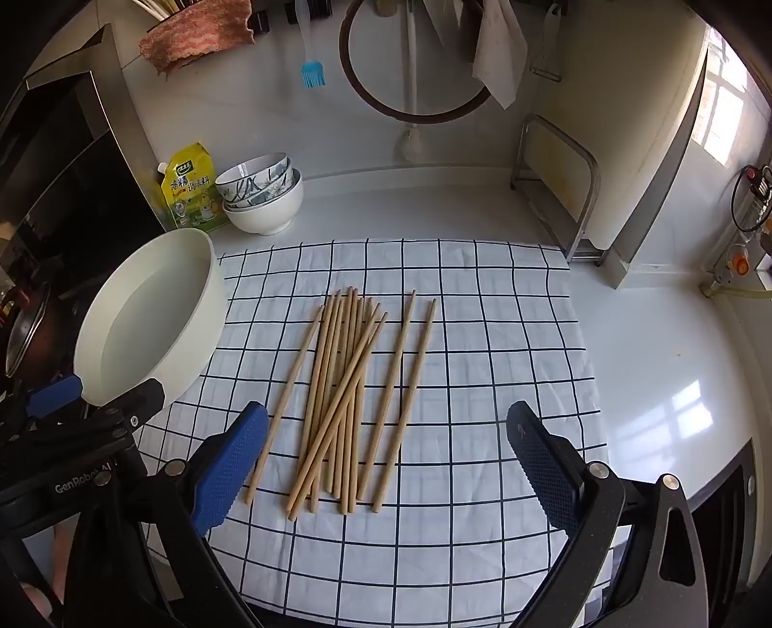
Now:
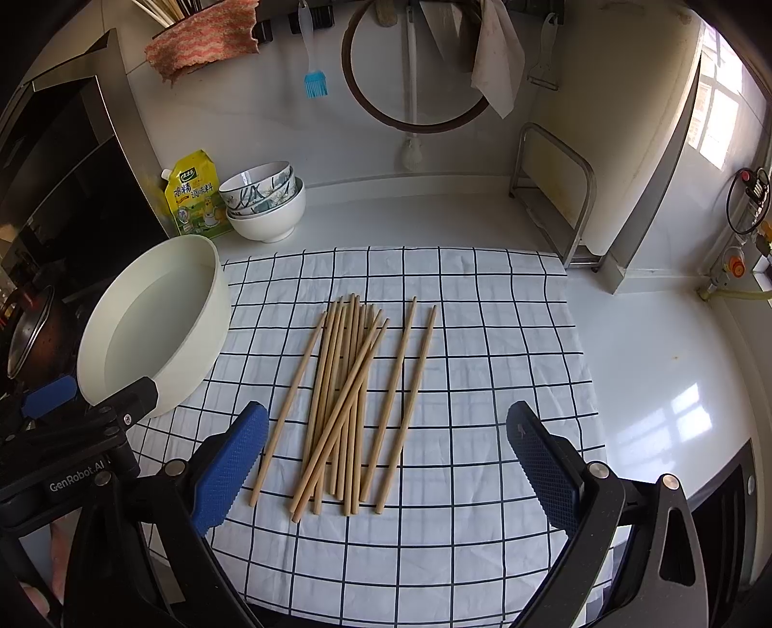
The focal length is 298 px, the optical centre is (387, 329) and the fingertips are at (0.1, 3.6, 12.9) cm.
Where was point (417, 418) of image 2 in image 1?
[415, 414]
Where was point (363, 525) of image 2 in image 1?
[360, 523]
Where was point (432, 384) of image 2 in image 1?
[431, 380]
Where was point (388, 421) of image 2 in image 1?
[386, 418]
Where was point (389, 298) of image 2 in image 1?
[388, 292]
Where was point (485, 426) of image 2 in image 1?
[484, 423]
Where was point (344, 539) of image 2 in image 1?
[341, 538]
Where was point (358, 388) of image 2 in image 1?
[355, 383]
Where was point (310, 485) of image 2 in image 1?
[306, 483]
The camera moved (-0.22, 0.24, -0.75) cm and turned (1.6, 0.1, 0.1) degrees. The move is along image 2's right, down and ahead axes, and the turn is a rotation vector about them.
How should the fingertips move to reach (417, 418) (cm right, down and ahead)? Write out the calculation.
Same point in image 1: (415, 414)
Lens distortion: small
With the camera's turn undone = (415, 414) rotated by (-1.6, -0.1, -0.1) degrees = (415, 423)
Parallax in y = 423 - 418 = 5 px, too small to triangulate
Depth by eye ≈ 28.4 cm
Right of the camera ≈ 2.9 cm
Down from the camera ≈ 8.7 cm
Offset = (right, down, depth) - fingertips = (2.9, 8.7, 28.4) - (0.1, 3.6, 12.9) = (2.8, 5.1, 15.5) cm
Would closing now pinch that exact spot? no
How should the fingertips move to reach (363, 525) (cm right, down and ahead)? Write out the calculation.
Same point in image 1: (360, 523)
Lens distortion: significant, but it mostly cancels in the depth
With the camera's turn undone = (360, 523) rotated by (-1.6, -0.1, -0.1) degrees = (359, 535)
Parallax in y = 535 - 525 = 10 px
Pixels from centre = 535 - 329 = 206 px
Depth = (focal length × move down - pixels from centre × move ahead) / parallax = (298 × 0.24 - 206 × (-0.75)) / 10 = (71.52 - (-154.5)) / 10 = 226.02 / 10 = 22.6 cm
Right of the camera ≈ -2.2 cm
Down from the camera ≈ 17.7 cm
Offset = (right, down, depth) - fingertips = (-2.2, 17.7, 22.6) - (0.1, 3.6, 12.9) = (-2.3, 14.1, 9.7) cm
Would closing now pinch that exact spot? no
